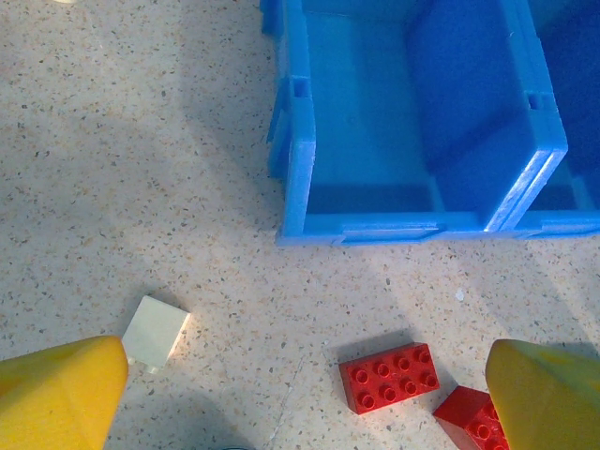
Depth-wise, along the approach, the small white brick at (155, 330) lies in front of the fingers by 11cm.
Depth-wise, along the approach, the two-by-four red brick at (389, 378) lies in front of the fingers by 11cm.
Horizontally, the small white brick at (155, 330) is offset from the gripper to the left.
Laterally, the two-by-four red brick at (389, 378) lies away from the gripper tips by 6cm to the right.
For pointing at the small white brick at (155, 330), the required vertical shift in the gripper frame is down.
